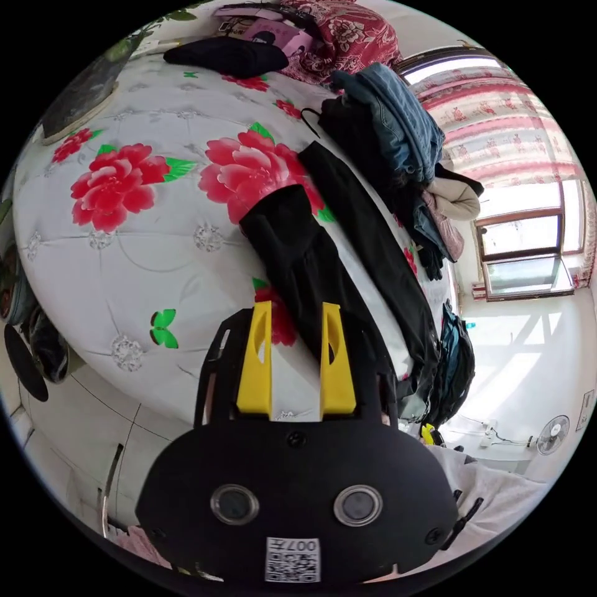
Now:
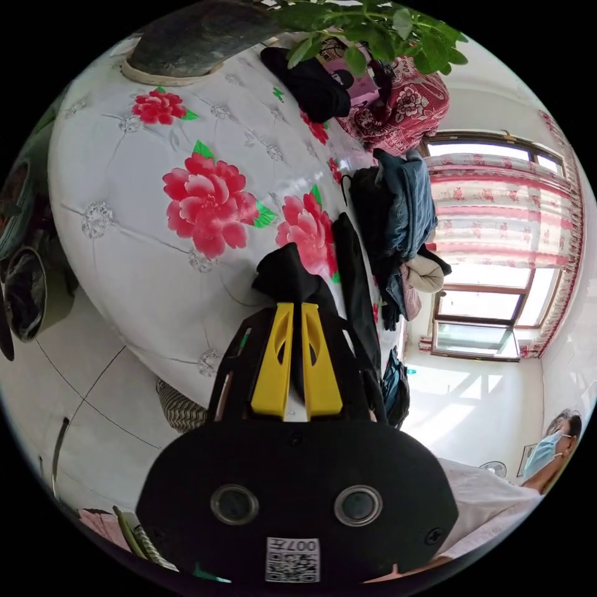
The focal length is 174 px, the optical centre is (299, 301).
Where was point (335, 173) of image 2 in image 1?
[289, 111]
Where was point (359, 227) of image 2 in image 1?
[347, 156]
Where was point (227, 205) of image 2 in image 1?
[129, 177]
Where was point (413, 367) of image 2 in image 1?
[472, 319]
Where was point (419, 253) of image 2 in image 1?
[438, 174]
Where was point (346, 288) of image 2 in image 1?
[349, 228]
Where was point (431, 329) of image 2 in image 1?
[482, 273]
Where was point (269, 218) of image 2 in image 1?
[186, 167]
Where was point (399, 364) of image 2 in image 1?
[456, 318]
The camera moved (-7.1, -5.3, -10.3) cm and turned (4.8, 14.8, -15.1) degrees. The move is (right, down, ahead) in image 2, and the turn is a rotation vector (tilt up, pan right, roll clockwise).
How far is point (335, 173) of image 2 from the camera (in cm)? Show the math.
In image 1: (289, 111)
Lens distortion: too large to triangulate
Depth ≈ 35.9 cm
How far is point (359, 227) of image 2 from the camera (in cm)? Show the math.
In image 1: (347, 156)
Lens distortion: too large to triangulate
Depth ≈ 48.1 cm
